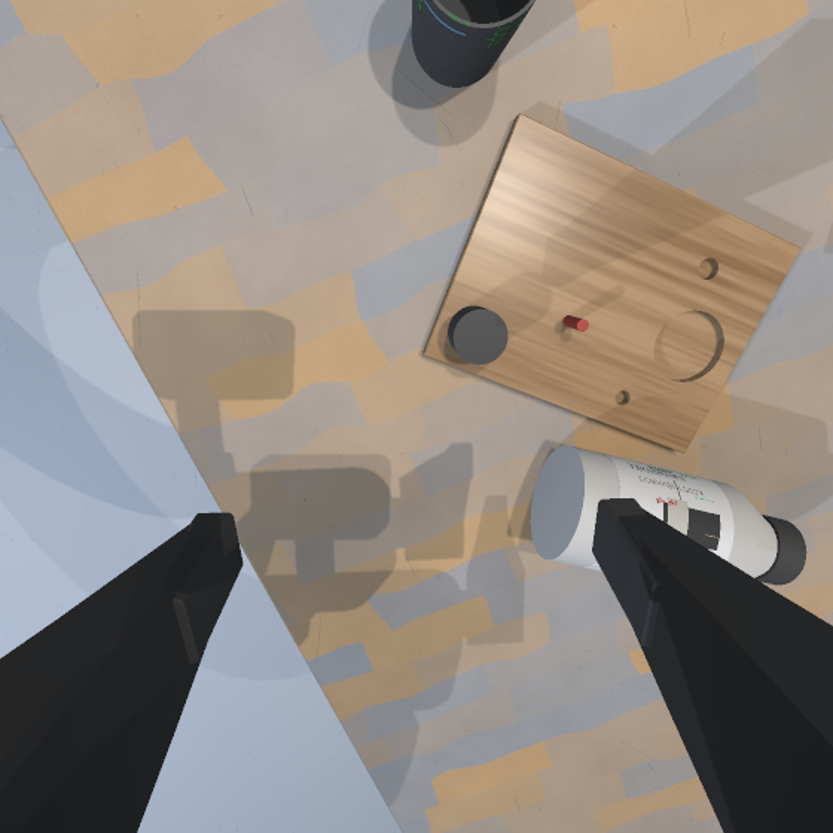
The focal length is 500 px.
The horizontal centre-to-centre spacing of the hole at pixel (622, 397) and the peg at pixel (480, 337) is 74 millimetres.
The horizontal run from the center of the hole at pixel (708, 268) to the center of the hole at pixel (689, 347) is 32 millimetres.
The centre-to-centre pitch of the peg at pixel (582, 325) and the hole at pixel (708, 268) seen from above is 61 millimetres.
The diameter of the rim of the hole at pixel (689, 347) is 31 millimetres.
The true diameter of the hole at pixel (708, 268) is 9 millimetres.
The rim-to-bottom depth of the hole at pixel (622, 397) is 5 millimetres.
